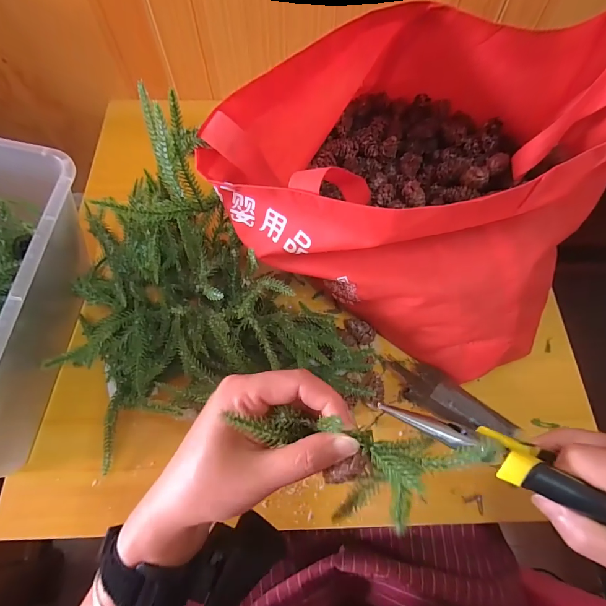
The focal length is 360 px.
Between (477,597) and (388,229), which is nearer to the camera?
(388,229)

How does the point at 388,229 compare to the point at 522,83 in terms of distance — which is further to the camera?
the point at 522,83

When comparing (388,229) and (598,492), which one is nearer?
(598,492)

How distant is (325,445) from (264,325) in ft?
0.605

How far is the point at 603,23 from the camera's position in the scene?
1.094 feet

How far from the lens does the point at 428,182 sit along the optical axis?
44.6 centimetres

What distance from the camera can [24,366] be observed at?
0.310 meters

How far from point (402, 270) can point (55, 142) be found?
650 millimetres

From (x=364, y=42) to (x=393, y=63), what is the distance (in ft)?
0.260

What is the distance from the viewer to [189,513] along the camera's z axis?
0.174m

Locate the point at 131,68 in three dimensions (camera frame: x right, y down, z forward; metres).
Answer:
(-0.246, -0.333, 0.571)

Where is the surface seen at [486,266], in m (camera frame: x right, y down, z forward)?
(0.167, -0.031, 0.328)

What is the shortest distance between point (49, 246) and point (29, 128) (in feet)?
1.513

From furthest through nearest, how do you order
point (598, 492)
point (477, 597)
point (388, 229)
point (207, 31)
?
point (207, 31) → point (477, 597) → point (388, 229) → point (598, 492)

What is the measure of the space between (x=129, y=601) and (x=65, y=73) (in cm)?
70.8

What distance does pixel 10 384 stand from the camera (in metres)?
0.289

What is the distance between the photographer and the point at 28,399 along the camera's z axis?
1.073ft

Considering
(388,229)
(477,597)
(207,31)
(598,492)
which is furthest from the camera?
(207,31)

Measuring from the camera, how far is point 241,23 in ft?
1.704

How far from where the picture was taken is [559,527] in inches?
6.66

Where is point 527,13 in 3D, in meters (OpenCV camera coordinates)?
(0.295, -0.372, 0.511)

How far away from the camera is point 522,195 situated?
0.266 metres

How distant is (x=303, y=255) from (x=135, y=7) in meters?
0.425
